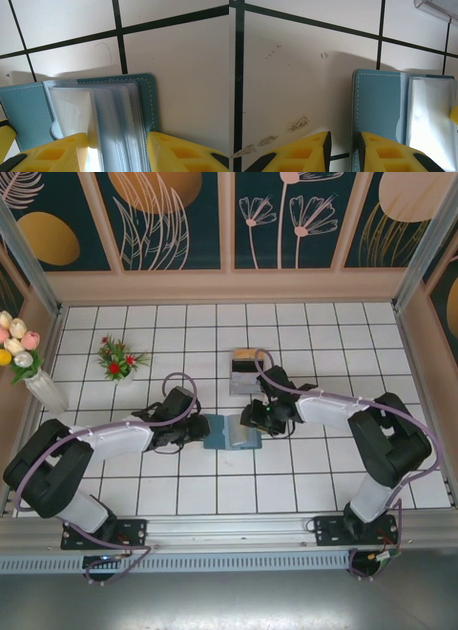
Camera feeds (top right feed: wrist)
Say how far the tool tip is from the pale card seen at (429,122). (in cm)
approximately 9.7 centimeters
